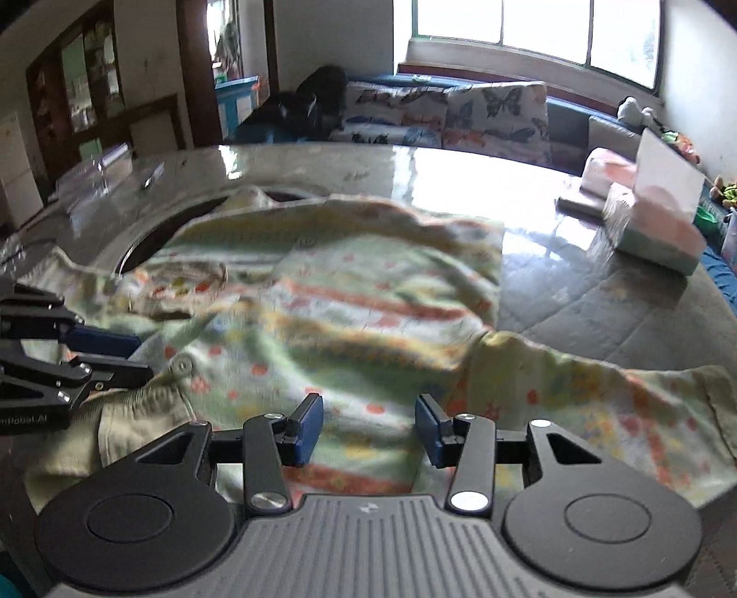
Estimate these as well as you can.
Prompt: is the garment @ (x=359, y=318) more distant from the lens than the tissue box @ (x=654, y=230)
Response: No

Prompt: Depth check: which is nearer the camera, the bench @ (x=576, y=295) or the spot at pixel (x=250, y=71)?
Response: The bench @ (x=576, y=295)

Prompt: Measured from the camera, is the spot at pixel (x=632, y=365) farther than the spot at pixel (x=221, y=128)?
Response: No

